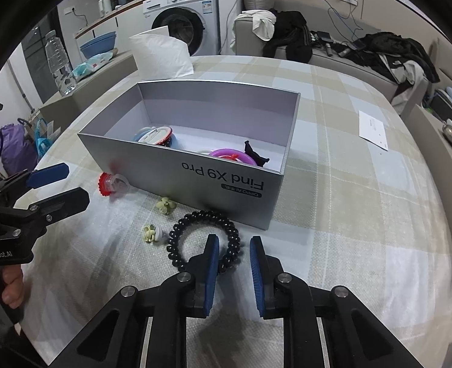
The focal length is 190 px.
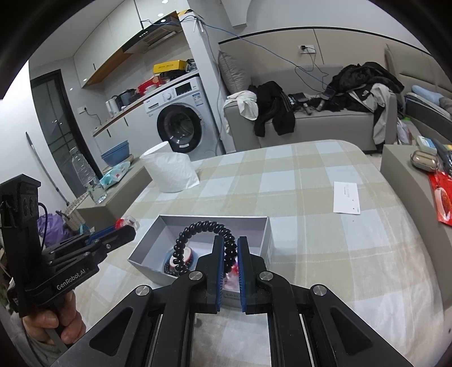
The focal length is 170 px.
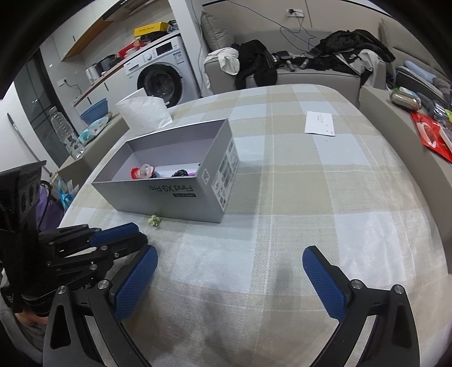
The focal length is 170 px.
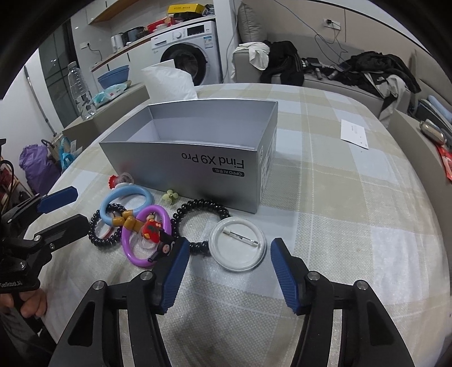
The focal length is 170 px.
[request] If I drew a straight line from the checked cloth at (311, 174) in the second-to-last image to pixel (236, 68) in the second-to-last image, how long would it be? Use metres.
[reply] 1.089 m
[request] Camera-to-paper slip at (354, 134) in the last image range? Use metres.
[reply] 0.223 m
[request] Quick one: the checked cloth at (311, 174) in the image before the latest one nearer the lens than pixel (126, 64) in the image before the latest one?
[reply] yes
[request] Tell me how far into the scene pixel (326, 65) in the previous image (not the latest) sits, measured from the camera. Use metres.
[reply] 0.838 m
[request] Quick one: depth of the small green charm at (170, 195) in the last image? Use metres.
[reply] 0.162 m
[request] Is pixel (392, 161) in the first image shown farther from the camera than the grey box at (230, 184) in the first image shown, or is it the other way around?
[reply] pixel (392, 161) in the first image shown
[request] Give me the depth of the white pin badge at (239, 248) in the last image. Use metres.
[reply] 0.125 m
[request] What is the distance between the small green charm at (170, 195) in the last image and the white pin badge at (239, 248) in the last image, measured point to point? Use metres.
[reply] 0.085 m
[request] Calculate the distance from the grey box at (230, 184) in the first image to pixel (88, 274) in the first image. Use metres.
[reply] 0.145 m
